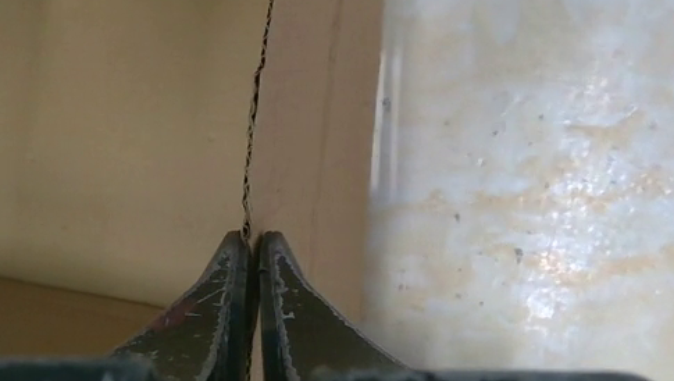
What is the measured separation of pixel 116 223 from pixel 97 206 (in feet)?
0.04

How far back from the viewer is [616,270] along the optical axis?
0.26 meters

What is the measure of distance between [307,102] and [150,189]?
5.39 inches

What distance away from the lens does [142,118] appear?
266 millimetres

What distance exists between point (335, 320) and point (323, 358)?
1.5 centimetres

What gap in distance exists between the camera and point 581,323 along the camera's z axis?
0.27m

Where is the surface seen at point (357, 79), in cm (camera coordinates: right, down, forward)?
(0.7, -4.0, 21.5)

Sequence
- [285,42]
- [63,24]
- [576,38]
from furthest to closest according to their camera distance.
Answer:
[63,24] > [576,38] > [285,42]

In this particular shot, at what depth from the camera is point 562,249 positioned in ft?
0.86

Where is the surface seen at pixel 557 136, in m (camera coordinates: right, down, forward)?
(0.087, -0.022, 0.248)

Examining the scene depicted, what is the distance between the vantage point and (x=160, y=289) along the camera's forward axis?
11.21 inches

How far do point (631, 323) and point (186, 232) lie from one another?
7.69 inches

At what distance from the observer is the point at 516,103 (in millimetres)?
247

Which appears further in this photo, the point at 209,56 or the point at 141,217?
the point at 141,217

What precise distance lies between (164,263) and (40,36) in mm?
121

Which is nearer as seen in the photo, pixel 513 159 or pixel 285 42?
pixel 285 42

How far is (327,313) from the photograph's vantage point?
94 millimetres

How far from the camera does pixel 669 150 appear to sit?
0.24m

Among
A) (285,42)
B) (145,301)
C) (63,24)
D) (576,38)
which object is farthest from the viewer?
(145,301)

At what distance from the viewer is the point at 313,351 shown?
79mm

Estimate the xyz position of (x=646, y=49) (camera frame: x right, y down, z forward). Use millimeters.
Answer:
(114, -53, 234)

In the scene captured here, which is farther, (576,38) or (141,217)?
(141,217)

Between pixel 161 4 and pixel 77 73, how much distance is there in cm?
5.3
